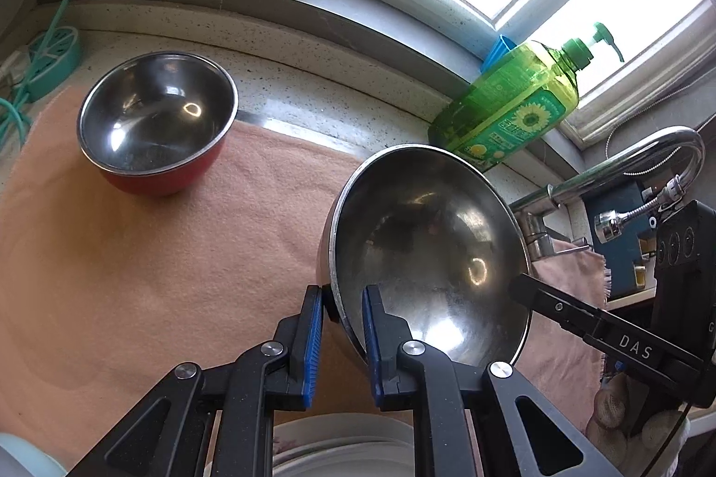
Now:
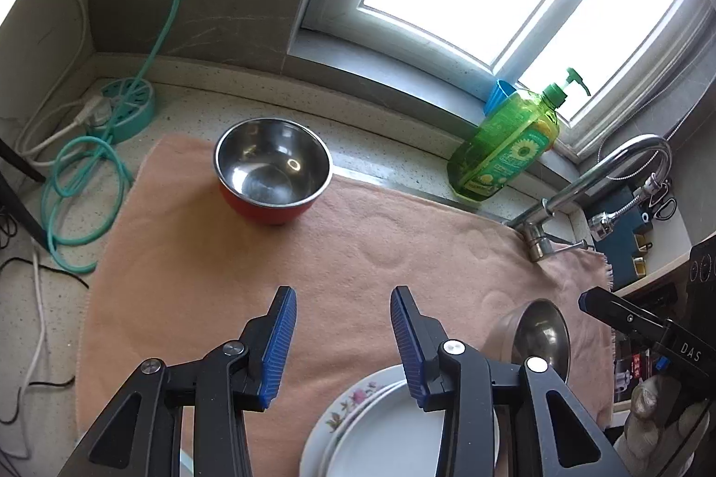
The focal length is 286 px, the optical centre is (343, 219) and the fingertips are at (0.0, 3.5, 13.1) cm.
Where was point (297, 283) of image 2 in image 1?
[180, 283]
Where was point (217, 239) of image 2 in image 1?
[92, 217]
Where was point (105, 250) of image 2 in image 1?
out of view
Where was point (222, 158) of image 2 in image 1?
[94, 113]
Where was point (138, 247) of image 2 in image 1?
[19, 226]
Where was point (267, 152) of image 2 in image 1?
[157, 98]
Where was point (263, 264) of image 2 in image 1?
[140, 254]
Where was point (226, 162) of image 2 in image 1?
[104, 118]
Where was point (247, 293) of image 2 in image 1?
[118, 293]
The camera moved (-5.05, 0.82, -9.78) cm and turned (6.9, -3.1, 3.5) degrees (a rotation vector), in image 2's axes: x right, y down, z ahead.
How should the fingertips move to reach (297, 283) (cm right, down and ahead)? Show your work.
In image 1: (180, 283)
Lens distortion: too large to triangulate
Depth ≈ 25.8 cm
Right of the camera ≈ -4.3 cm
Down from the camera ≈ 5.9 cm
From the fingertips = (right, down, depth) − fingertips = (-4.3, 5.9, 25.8) − (0.0, 3.5, 13.1) = (-4.3, 2.4, 12.7) cm
Would closing now pinch that exact spot? no
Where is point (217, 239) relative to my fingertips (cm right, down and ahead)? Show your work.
In image 1: (92, 217)
Lens distortion: too large to triangulate
Depth ≈ 24.9 cm
Right of the camera ≈ -11.8 cm
Down from the camera ≈ 1.9 cm
From the fingertips = (right, down, depth) − fingertips = (-11.8, 1.9, 24.9) − (0.0, 3.5, 13.1) = (-11.8, -1.6, 11.8) cm
Would closing now pinch that exact spot? no
